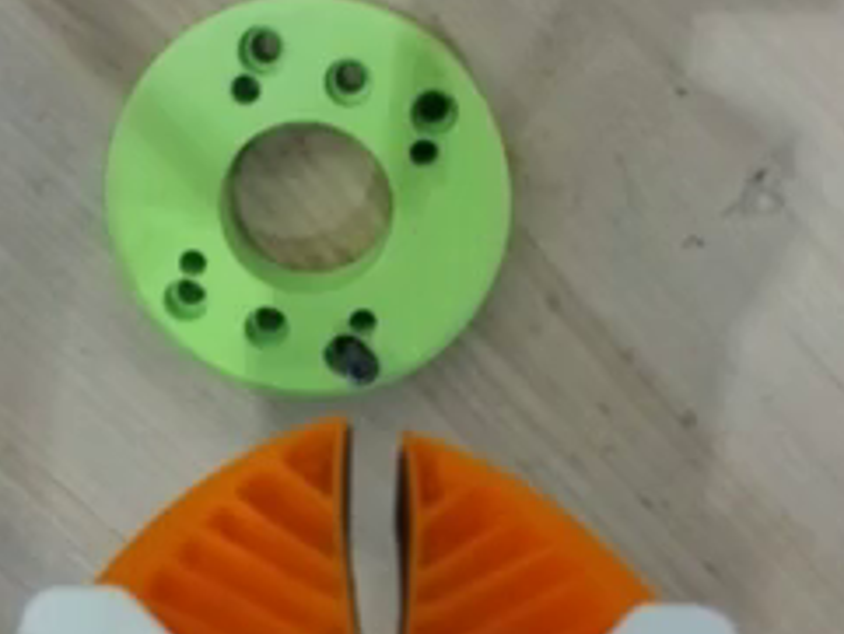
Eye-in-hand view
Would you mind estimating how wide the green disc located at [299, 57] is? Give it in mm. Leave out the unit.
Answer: 87
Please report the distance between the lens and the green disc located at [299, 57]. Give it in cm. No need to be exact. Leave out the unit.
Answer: 27
